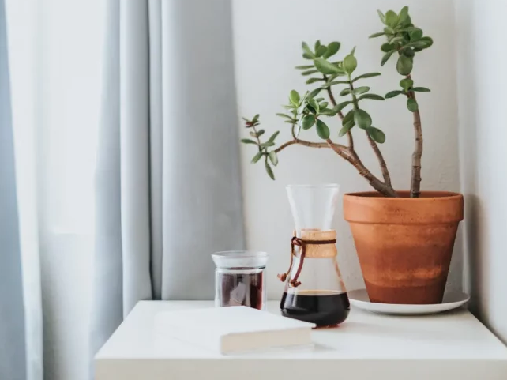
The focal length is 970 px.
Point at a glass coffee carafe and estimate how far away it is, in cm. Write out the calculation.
Pixel: (314, 260)
Opposite edges: (311, 186), (317, 326)
Size in pixels = √((317 − 311)² + (326 − 186)²) = 140 px
True size ≈ 20.8 cm
Distance from the camera = focal length × true size / size in pixels = 970 × 20.8 / 140 = 144.1 cm
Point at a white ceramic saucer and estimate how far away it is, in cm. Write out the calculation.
Pixel: (407, 310)
Opposite edges: (351, 303), (465, 302)
Size in pixels = √((465 − 351)² + (303 − 302)²) = 114 px
True size ≈ 17.5 cm
Distance from the camera = focal length × true size / size in pixels = 970 × 17.5 / 114 = 148.9 cm
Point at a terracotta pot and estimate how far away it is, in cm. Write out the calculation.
Pixel: (404, 243)
Opposite edges: (393, 197), (417, 302)
Size in pixels = √((417 − 393)² + (302 − 197)²) = 108 px
True size ≈ 16.5 cm
Distance from the camera = focal length × true size / size in pixels = 970 × 16.5 / 108 = 148.2 cm
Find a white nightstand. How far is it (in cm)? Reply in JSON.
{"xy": [329, 351], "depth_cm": 130.5}
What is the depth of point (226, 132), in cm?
168.1
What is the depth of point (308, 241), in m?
1.436
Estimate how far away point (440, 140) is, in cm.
166.2
